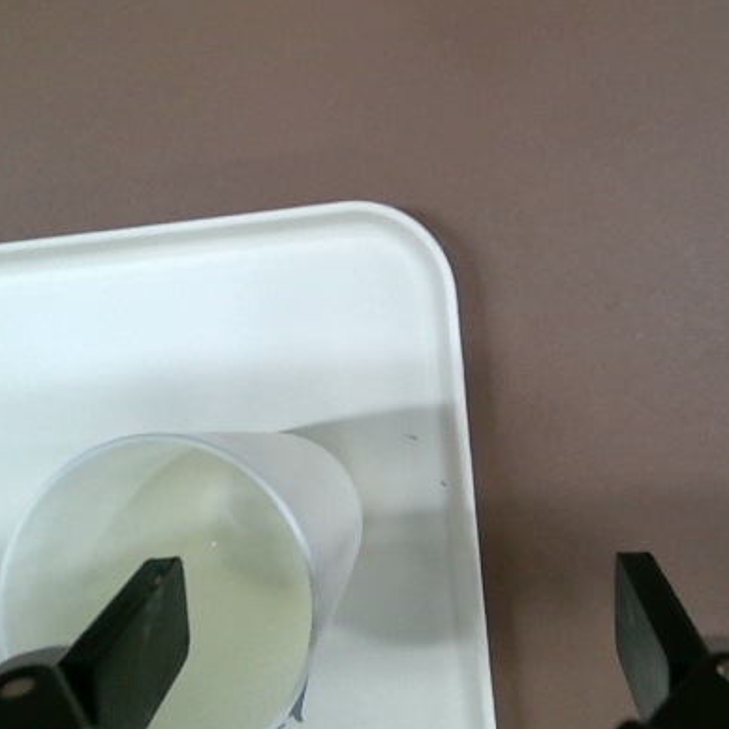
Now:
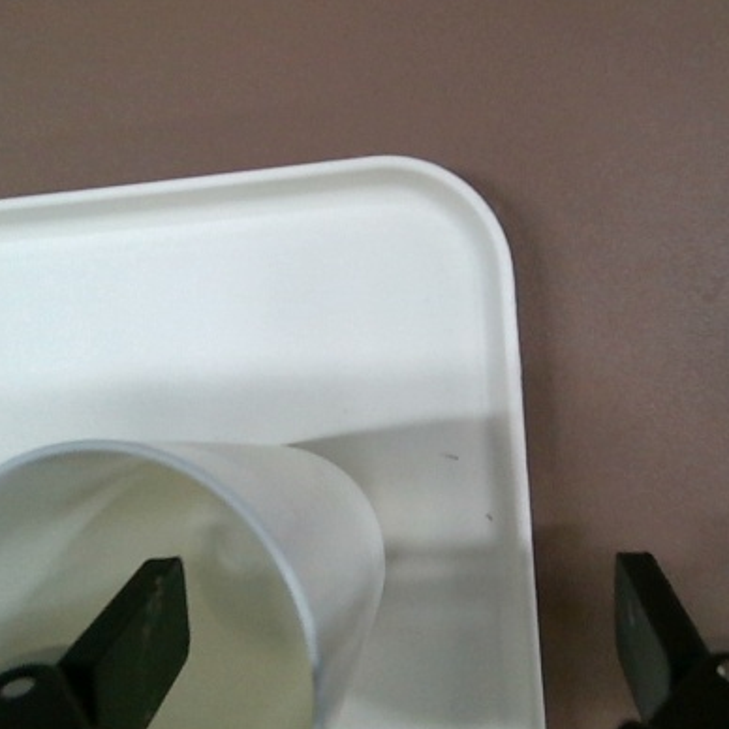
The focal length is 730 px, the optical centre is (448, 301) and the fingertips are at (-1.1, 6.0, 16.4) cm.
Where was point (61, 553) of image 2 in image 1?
[114, 518]
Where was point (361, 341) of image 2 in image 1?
[338, 347]
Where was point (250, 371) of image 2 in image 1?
[250, 373]
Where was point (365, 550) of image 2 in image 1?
[345, 510]
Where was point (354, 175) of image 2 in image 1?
[327, 217]
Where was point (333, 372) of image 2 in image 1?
[317, 373]
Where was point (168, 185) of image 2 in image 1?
[172, 226]
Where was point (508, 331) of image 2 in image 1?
[453, 338]
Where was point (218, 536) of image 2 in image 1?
[230, 506]
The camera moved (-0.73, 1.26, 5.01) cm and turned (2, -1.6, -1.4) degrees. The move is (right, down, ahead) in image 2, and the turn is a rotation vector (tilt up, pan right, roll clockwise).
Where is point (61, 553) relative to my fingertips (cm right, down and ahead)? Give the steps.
Match in image 1: (114, 518)
Lens distortion: small
With the camera's turn undone = (114, 518) rotated by (-2, 1.6, 1.4) degrees = (129, 535)
Shift in x = 129 - 61 = 68 px
Pixels from centre = 129 - 448 = -319 px
Depth = (focal length * move right - pixels from centre * move ahead) / shift = (730 * (-0.73) - (-319) * 5.01) / 68 = (-532.9 - (-1598.19)) / 68 = 1065.29 / 68 = 15.7 cm
Right of the camera = (x - centre x) * depth / focal length = (61 - 448) * 15.7 / 730 = -8.3 cm
Down from the camera = (y - centre y) * depth / focal length = (553 - 301) * 15.7 / 730 = 5.4 cm
From the fingertips = (right, down, depth) - fingertips = (-8.3, 5.4, 15.7) - (-1.1, 6.0, 16.4) = (-7.2, -0.6, -0.7) cm
Would closing now pinch that exact spot? no
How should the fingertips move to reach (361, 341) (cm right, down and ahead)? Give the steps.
Match in image 1: (338, 347)
Lens distortion: small
With the camera's turn undone = (338, 347) rotated by (-2, 1.6, 1.4) degrees = (357, 370)
Shift in y = 370 - 341 = 29 px
Pixels from centre = 370 - 301 = 69 px
Depth = (focal length * move down - pixels from centre * move ahead) / shift = (730 * 1.26 - 69 * 5.01) / 29 = (919.8 - 345.69) / 29 = 574.11 / 29 = 19.8 cm
Right of the camera = (x - centre x) * depth / focal length = (361 - 448) * 19.8 / 730 = -2.4 cm
Down from the camera = (y - centre y) * depth / focal length = (341 - 301) * 19.8 / 730 = 1.1 cm
From the fingertips = (right, down, depth) - fingertips = (-2.4, 1.1, 19.8) - (-1.1, 6.0, 16.4) = (-1.3, -4.9, 3.4) cm
Would closing now pinch that exact spot? no
